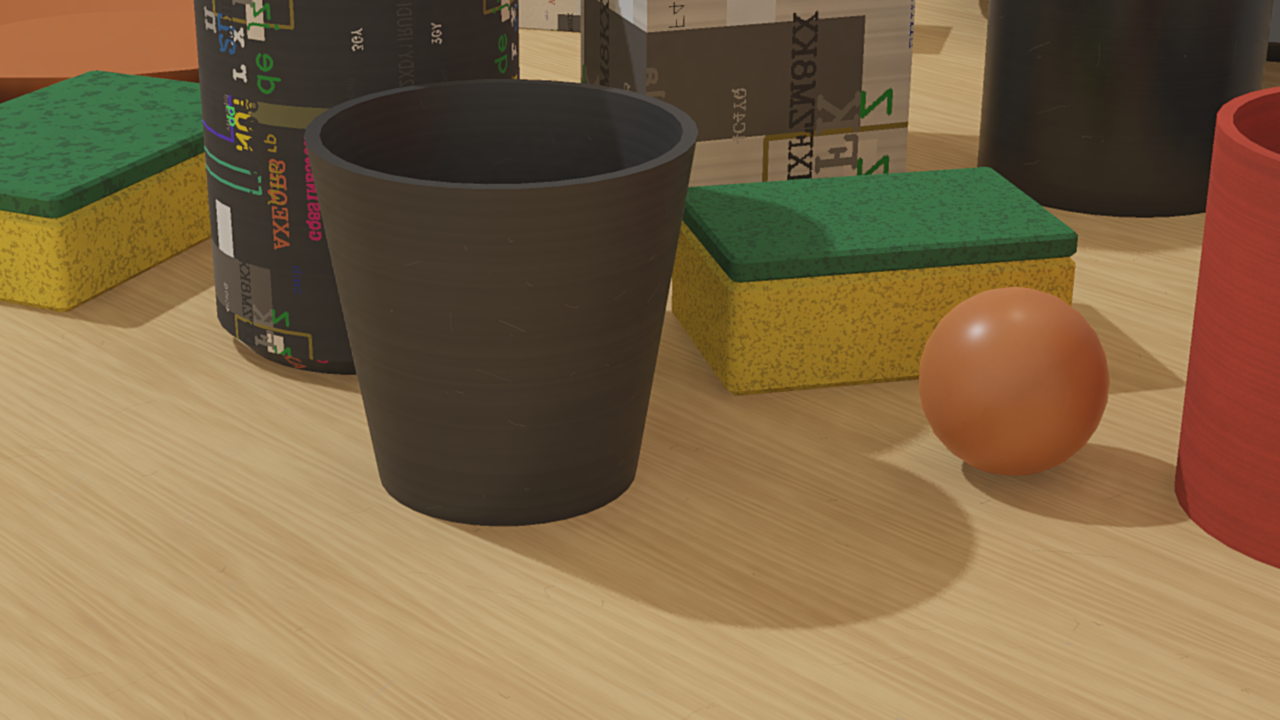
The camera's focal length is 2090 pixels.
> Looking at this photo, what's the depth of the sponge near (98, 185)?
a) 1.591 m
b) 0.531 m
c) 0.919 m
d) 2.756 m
b
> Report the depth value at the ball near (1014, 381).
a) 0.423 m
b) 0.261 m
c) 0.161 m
a
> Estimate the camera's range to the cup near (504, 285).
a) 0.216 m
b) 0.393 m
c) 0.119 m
b
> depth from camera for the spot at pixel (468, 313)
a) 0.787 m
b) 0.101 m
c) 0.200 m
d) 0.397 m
d
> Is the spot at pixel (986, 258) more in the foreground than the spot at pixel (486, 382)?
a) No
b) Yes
a
